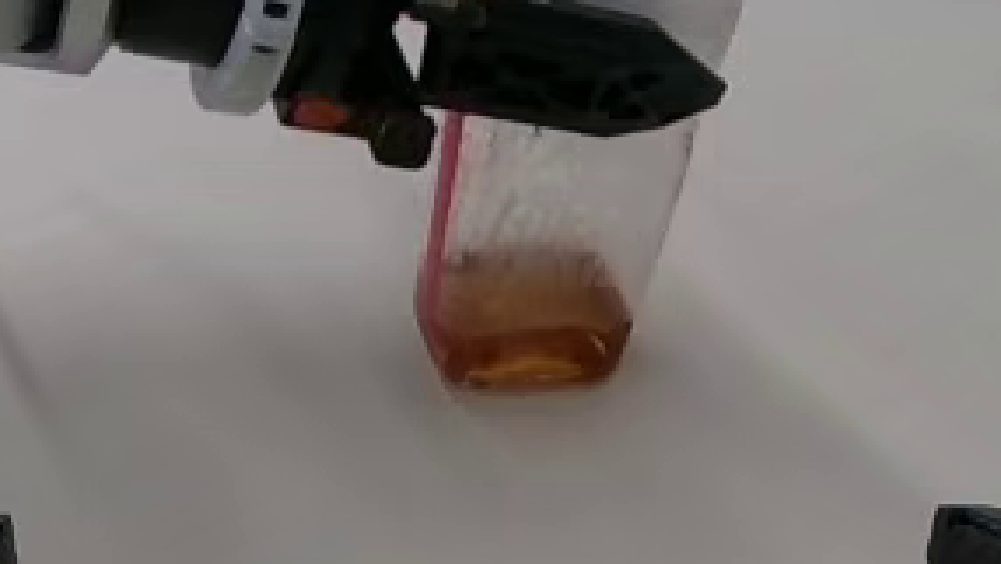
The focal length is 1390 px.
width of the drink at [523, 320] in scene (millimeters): 39
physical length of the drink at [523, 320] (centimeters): 6
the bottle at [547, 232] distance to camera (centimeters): 36
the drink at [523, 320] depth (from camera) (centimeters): 38
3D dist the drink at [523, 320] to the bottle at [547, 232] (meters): 0.03
